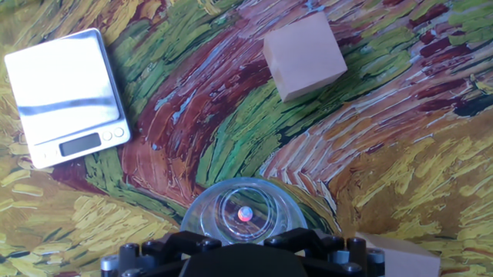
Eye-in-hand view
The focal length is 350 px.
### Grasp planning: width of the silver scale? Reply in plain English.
About 10.3 cm.

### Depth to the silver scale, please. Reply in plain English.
About 36.3 cm.

